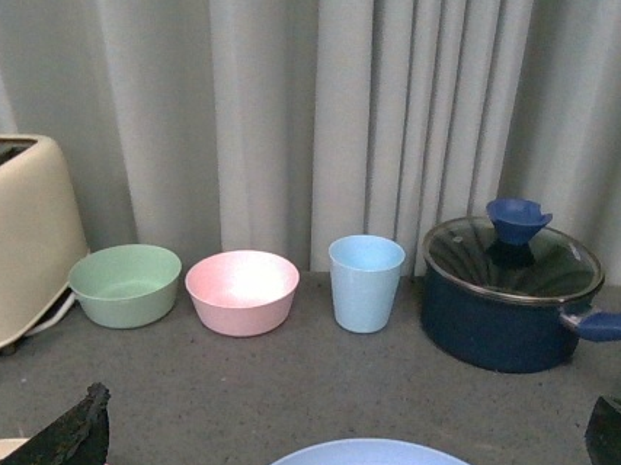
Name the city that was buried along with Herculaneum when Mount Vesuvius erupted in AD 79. Pompeii was buried in that eruption.
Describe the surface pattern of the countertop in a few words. Grey with fine speckles
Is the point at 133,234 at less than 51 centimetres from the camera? nope
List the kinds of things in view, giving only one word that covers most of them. Kitchenware
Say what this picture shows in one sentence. Kitchen items, including bowls, a cup and a lidded pot, sit on a counter in front of a pale curtain.
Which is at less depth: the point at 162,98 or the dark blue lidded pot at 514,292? the dark blue lidded pot at 514,292
